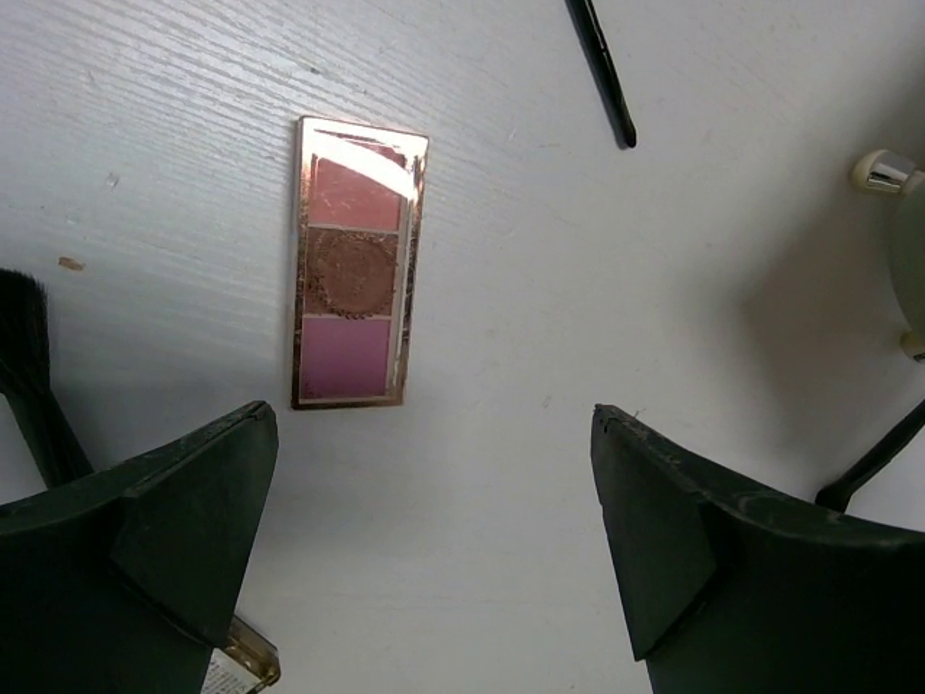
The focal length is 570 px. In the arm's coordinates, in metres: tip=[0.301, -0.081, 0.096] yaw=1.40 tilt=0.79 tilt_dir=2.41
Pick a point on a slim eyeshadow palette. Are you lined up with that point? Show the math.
Slim eyeshadow palette: pixel (362, 174)
Going straight down, the gripper lands at: (336, 350)
Offset right in the image ≈ 0.011 m
Offset up in the image ≈ 0.066 m
Image right, in the arm's axes = (cos(yaw), sin(yaw)) = (cos(1.40), sin(1.40)) = (0.170, 0.985)
Image up, in the arm's axes = (-sin(yaw), cos(yaw)) = (-0.985, 0.170)
Move = offset right × image right + offset up × image up = 0.011 × (0.170, 0.985) + 0.066 × (-0.985, 0.170) = (-0.063, 0.022) m
New position = tip + move = (0.301, -0.081) + (-0.063, 0.022) = (0.238, -0.059) m
Length of the move = √((-0.063)² + 0.022²) = 0.067 m
Lined up (within 0.02 m)? 0.067 ≥ 0.02, so no
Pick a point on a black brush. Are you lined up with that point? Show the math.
Black brush: pixel (55, 448)
Going straight down, the gripper lands at: (336, 350)
Offset right in the image ≈ -0.096 m
Offset up in the image ≈ -0.021 m
Image right, in the arm's axes = (cos(yaw), sin(yaw)) = (cos(1.40), sin(1.40)) = (0.170, 0.985)
Image up, in the arm's axes = (-sin(yaw), cos(yaw)) = (-0.985, 0.170)
Move = offset right × image right + offset up × image up = -0.096 × (0.170, 0.985) + (-0.021) × (-0.985, 0.170) = (0.004, -0.098) m
New position = tip + move = (0.301, -0.081) + (0.004, -0.098) = (0.305, -0.179) m
Length of the move = √(0.004² + (-0.098)²) = 0.098 m
Lined up (within 0.02 m)? 0.098 ≥ 0.02, so no
